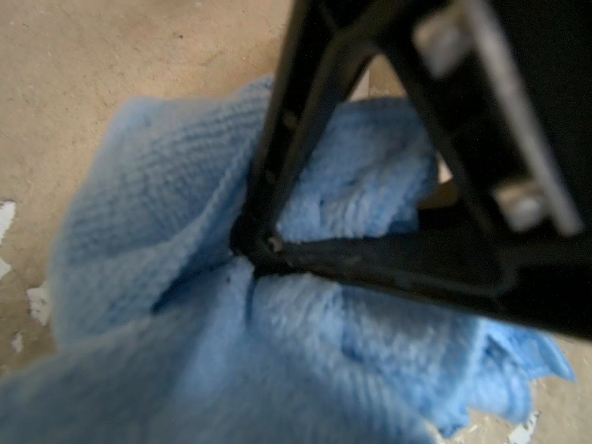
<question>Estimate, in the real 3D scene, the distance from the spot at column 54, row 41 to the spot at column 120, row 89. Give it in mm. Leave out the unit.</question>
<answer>47</answer>
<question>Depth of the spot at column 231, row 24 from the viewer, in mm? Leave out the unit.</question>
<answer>153</answer>
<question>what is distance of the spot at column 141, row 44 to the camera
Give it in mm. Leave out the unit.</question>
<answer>146</answer>
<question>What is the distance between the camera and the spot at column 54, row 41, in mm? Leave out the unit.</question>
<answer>145</answer>
